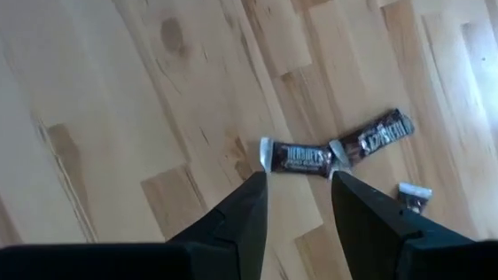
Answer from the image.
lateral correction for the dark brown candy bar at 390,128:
right
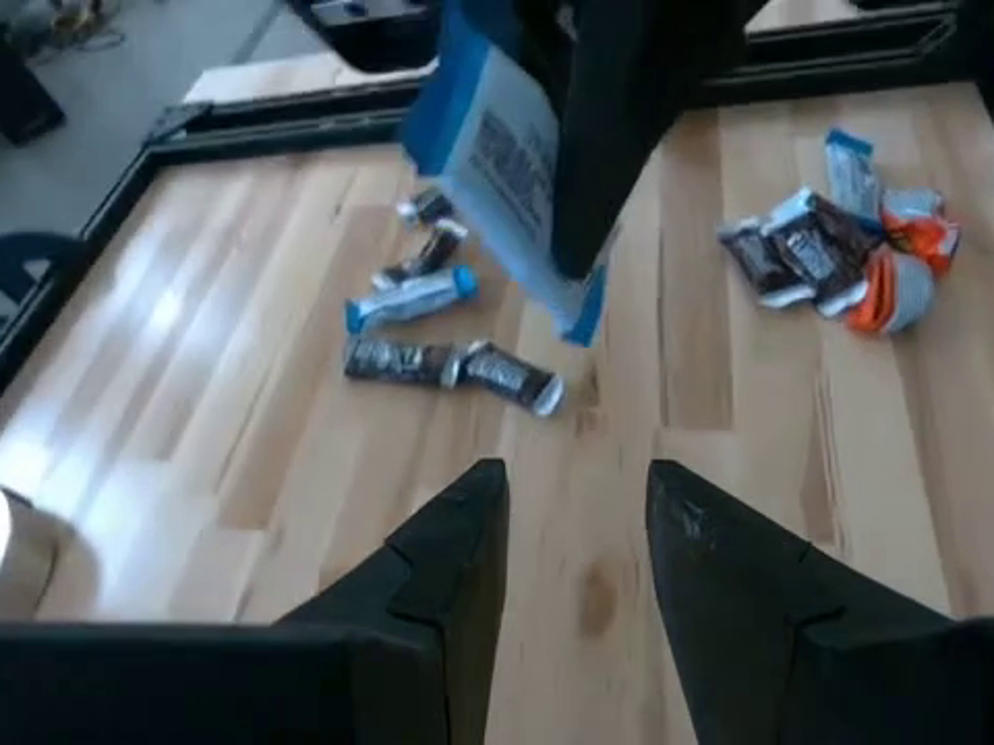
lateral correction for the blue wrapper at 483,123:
left
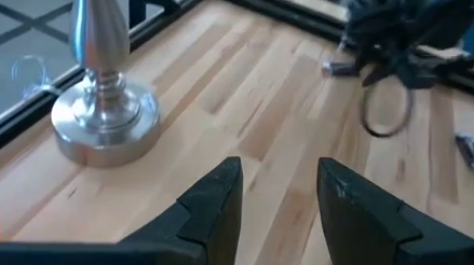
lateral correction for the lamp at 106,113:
left
